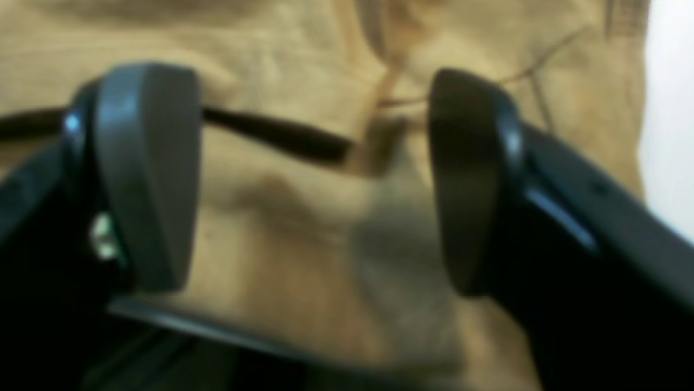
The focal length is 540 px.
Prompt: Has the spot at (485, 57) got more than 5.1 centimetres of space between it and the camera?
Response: yes

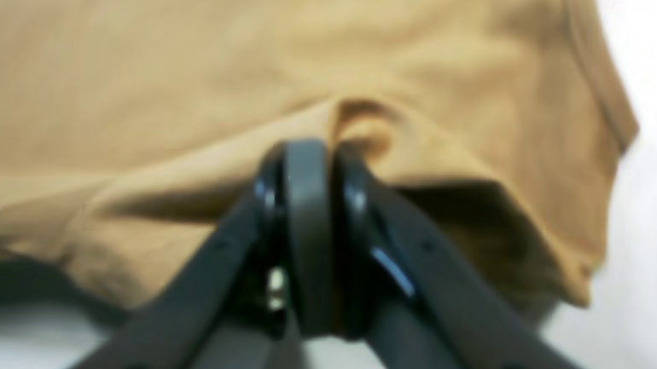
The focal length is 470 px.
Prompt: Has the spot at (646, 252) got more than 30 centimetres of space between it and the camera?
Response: no

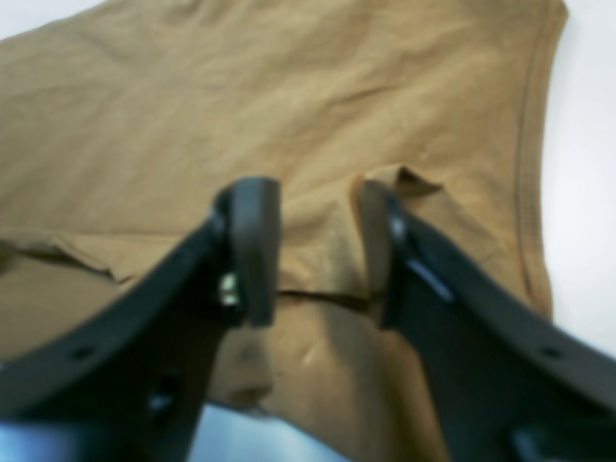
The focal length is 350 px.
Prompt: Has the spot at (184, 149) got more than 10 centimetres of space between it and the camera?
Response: yes

